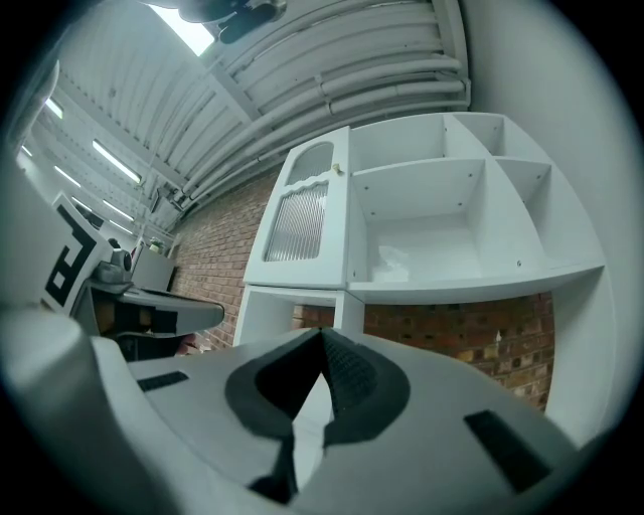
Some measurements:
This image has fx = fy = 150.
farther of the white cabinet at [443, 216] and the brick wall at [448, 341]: The white cabinet
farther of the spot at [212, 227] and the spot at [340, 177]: The spot at [212, 227]
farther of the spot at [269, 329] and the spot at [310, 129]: The spot at [310, 129]
